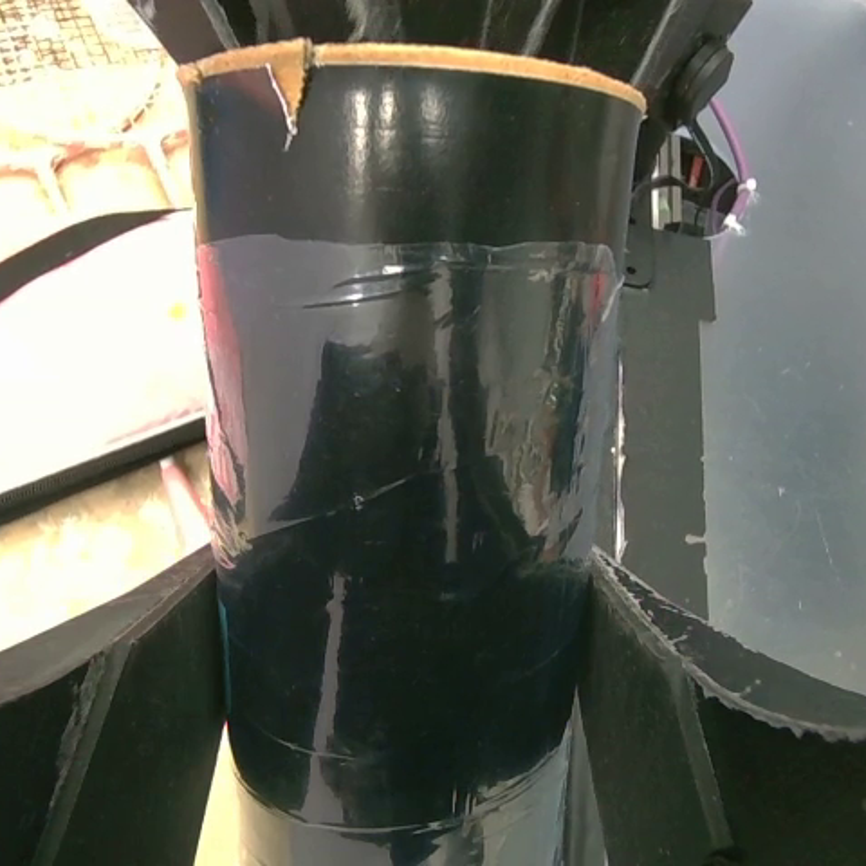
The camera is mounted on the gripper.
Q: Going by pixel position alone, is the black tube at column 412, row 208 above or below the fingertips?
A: above
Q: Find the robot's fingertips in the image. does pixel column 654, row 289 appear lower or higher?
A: higher
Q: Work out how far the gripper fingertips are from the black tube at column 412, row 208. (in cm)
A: approx 8.5 cm
